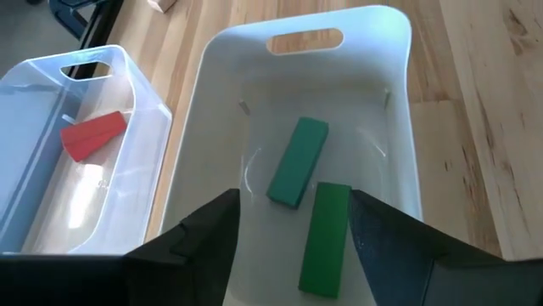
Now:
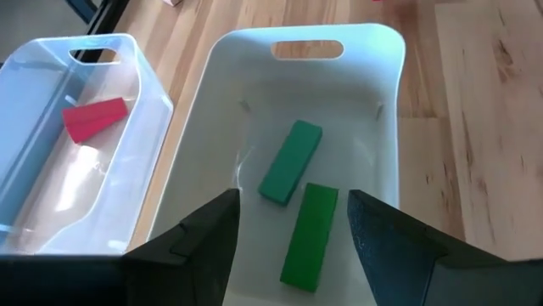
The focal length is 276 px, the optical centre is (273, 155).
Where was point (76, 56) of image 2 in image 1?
[70, 73]
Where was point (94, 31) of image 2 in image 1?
[86, 46]
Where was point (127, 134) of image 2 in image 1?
[126, 148]
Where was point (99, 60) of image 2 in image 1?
[94, 75]
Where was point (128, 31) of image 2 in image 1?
[119, 43]
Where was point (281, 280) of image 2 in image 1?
[299, 288]
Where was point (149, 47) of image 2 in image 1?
[142, 56]
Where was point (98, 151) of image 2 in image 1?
[101, 168]
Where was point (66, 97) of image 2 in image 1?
[63, 116]
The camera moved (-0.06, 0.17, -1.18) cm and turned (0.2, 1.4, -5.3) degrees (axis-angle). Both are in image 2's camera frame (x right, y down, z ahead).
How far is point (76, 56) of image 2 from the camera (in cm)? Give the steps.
In image 1: (70, 73)
Lens distortion: small
Corrected for the turn = (70, 73) rotated by (-0.2, -1.4, 5.3) degrees = (68, 54)
Parallax in x = 68 - 76 = -8 px, too small to triangulate
Depth by eye ≈ 28.6 cm
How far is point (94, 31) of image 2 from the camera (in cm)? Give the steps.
In image 1: (86, 46)
Lens distortion: small
Corrected for the turn = (86, 46) rotated by (-0.2, -1.4, 5.3) degrees = (87, 28)
Parallax in x = 87 - 94 = -7 px, too small to triangulate
Depth by eye ≈ 36.3 cm
